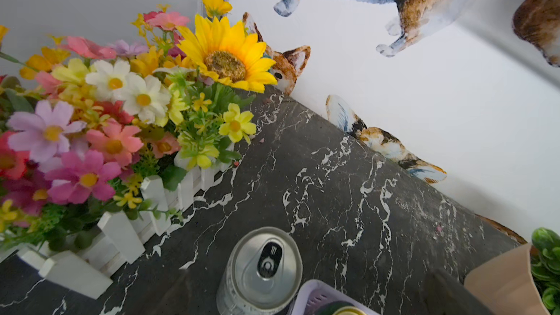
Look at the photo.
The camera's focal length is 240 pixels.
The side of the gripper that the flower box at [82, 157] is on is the left.
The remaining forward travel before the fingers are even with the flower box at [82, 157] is 6.2 cm.
